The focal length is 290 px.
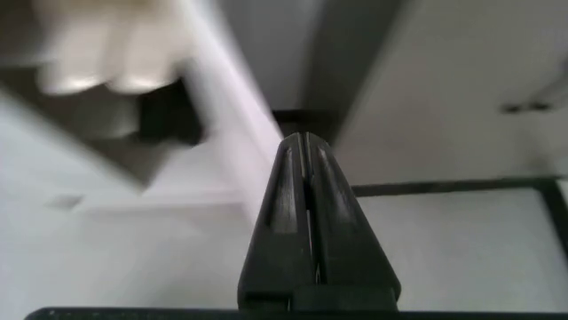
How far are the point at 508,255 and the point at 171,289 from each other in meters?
1.140

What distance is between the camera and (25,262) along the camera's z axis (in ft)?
2.985

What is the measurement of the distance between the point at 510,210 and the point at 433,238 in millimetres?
322

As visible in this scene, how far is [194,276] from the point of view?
0.926m

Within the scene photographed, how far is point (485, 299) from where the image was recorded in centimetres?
96.6

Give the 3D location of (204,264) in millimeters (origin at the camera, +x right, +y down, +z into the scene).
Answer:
(-247, 345, 940)

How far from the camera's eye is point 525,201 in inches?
42.00

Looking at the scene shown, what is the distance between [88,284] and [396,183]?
1006 millimetres

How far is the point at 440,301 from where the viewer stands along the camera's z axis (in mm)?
941

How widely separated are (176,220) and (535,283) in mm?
1236

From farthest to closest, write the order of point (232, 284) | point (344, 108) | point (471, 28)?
point (232, 284)
point (344, 108)
point (471, 28)

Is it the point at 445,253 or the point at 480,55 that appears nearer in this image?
the point at 480,55

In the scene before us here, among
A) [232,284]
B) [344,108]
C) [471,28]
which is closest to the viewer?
[471,28]

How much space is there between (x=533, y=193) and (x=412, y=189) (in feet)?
1.633

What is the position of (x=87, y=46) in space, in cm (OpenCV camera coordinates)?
(-27.4, -15.6, 41.3)

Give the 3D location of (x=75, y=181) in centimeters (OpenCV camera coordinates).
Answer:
(-47.1, 5.7, 67.0)

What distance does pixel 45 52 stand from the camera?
0.412m

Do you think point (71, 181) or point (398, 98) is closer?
point (398, 98)

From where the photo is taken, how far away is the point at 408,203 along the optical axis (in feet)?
3.432

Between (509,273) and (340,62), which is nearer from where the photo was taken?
(340,62)

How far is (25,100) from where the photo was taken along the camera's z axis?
0.424 metres

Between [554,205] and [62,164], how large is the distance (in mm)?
1524

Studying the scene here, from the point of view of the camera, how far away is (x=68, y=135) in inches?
20.09
